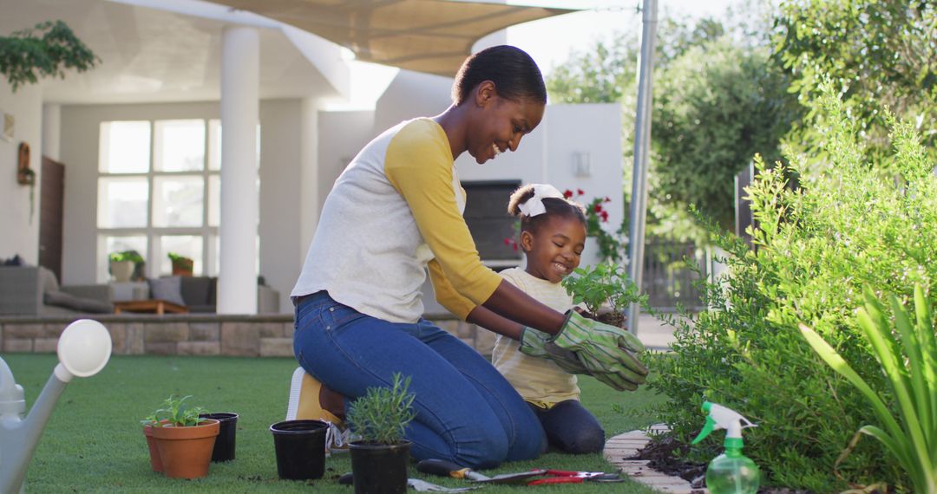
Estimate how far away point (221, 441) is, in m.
2.781
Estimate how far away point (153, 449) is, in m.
2.566
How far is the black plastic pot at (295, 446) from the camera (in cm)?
244.9
